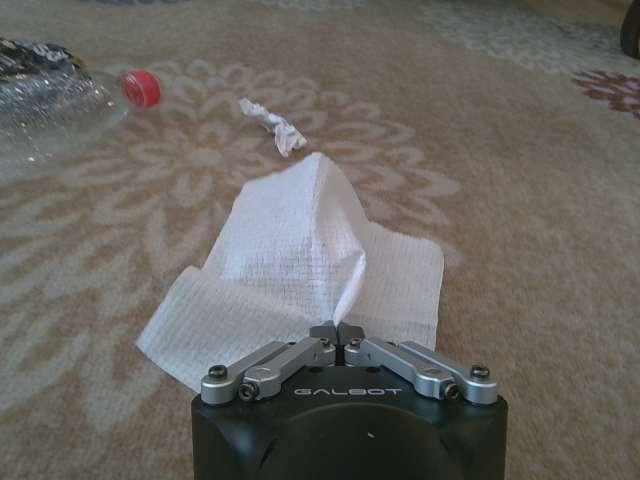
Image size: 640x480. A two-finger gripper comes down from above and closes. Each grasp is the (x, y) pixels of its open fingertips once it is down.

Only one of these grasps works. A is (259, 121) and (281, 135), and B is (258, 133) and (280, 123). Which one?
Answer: B

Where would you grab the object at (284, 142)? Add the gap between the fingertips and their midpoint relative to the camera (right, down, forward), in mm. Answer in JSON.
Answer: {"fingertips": [[251, 136], [300, 126]], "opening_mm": 55, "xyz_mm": [-37, -109, 381]}

